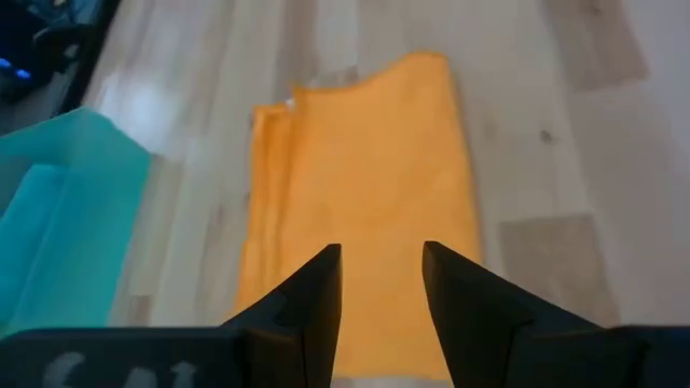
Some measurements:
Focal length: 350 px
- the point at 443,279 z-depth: 8.7 centimetres
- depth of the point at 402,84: 25.5 centimetres
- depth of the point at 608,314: 16.2 centimetres
